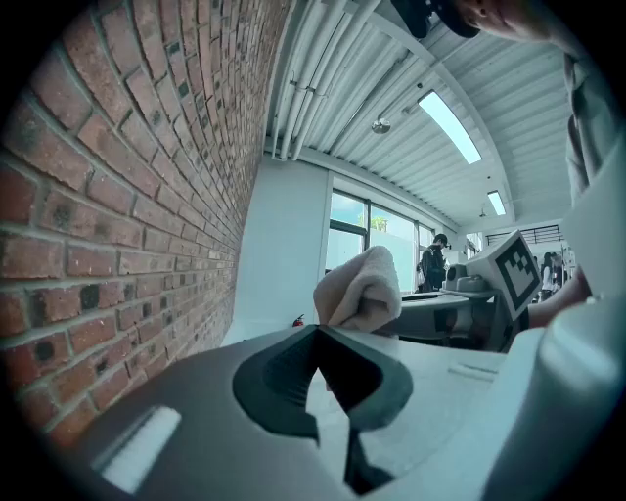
Give an estimate of the distance between the cloth @ (359, 288) and the spot at pixel (230, 254). Use cm. No need to be exact. Reply in plain English. It comes to 133 centimeters.
How far does the cloth @ (359, 288) lie from the point of view of this shot? Use cm. No need to be exact. Reply in plain English. Its depth is about 11 centimeters.
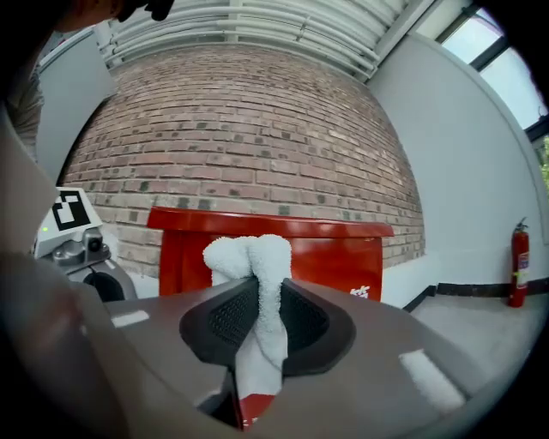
Give an estimate of the distance between the white cloth @ (250, 258) and the box @ (330, 249). Use cm. No need to be exact. Reply in plain English. It comes to 11 centimeters.
How far does the white cloth @ (250, 258) lie from the point of view of this shot? Use cm. No need to be exact. Reply in plain English. Its depth is about 10 centimeters.
